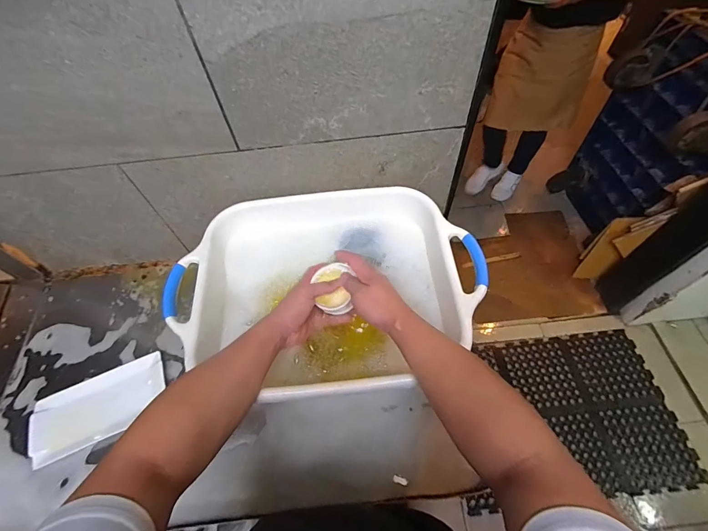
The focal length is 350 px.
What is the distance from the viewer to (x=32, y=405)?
26.68 inches

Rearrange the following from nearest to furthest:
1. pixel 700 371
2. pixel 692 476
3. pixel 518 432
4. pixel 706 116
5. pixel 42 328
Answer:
pixel 518 432 < pixel 42 328 < pixel 706 116 < pixel 692 476 < pixel 700 371

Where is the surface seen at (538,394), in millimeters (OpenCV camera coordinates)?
(773, 542, 1449)

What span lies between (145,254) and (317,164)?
51.0cm

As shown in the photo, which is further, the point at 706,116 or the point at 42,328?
the point at 706,116

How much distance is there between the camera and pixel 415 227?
2.206ft

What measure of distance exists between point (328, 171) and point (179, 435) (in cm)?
46.1

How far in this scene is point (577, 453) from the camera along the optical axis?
1.316 m

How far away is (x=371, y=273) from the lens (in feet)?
1.741

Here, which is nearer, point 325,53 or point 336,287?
point 325,53

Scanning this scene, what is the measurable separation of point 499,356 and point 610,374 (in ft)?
1.467

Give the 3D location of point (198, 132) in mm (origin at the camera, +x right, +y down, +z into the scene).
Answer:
(-244, -209, 542)

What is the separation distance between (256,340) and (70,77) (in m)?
0.427

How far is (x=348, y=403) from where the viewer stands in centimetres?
63.7

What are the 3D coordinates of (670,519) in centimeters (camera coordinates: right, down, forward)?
(111.6, 89.7, 122.1)

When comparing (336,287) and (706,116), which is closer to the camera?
(336,287)

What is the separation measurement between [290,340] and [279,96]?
367 millimetres

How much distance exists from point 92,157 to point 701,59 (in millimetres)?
1880

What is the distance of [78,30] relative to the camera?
415 millimetres

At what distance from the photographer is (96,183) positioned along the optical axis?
2.000 ft

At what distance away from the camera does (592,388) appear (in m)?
1.430

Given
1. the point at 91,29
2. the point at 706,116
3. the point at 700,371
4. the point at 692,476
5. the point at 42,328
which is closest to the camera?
the point at 91,29

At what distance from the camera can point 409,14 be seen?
43.3 cm
